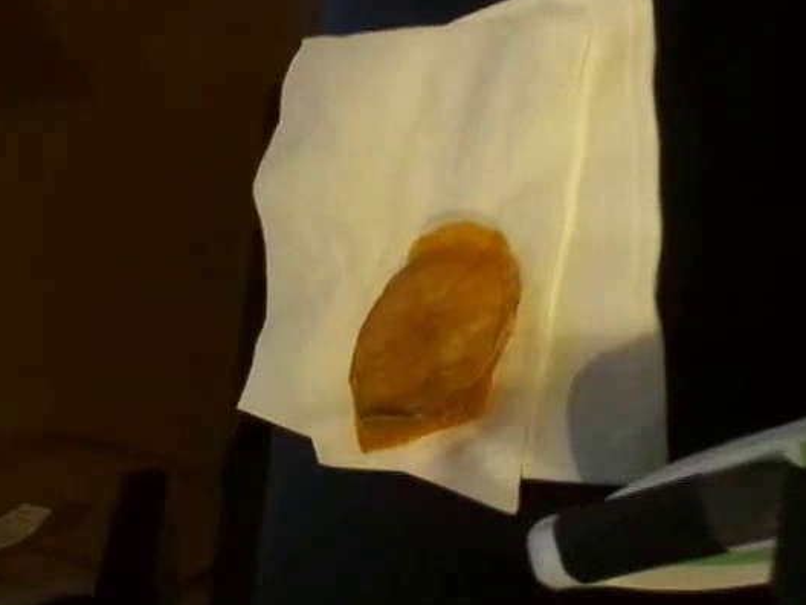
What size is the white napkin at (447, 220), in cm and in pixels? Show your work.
Real size ≈ 17.2 cm
Edges: (444, 26), (452, 489)
Size in the image = √((452 - 444)² + (489 - 26)²) = 463 px
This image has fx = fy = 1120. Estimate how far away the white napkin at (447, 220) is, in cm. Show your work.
Distance = focal length × real size / size in the image = 1120 × 17.2 / 463 = 41.6 cm
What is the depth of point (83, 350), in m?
1.091
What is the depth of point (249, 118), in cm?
114.1
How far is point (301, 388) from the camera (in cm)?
48.2
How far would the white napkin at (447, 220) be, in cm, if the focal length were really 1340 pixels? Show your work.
Distance = focal length × real size / size in the image = 1340 × 17.2 / 463 = 49.8 cm
